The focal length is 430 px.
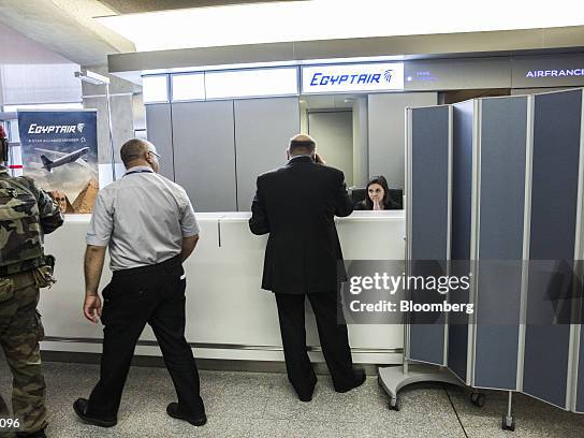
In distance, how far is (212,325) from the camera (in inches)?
114

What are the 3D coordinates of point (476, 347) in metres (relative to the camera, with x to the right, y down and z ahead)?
(0.94, 0.66, 2.26)

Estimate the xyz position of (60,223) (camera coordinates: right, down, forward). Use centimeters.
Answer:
(-120, 3, 222)

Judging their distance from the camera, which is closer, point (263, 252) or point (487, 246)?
point (487, 246)

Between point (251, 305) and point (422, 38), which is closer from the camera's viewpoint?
point (251, 305)

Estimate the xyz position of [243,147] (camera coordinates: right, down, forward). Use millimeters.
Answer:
(-587, -855, 5187)

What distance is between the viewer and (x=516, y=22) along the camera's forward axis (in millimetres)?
4634

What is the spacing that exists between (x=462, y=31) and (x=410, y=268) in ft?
10.8

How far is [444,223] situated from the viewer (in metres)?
2.37

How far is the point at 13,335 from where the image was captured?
1.98m

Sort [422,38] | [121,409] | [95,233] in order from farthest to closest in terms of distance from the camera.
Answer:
[422,38] > [121,409] > [95,233]

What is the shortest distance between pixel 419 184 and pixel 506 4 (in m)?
3.26

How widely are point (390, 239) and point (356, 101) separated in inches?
109

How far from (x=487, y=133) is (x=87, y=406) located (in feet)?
8.14

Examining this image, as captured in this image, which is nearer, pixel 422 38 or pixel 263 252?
pixel 263 252

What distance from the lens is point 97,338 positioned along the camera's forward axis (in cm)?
300

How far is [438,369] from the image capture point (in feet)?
8.86

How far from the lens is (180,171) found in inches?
208

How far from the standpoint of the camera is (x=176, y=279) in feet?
7.23

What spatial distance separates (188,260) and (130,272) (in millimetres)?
785

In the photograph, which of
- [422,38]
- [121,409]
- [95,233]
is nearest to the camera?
[95,233]

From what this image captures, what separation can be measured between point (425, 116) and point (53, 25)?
3.62 m

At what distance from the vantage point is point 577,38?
4.31 meters
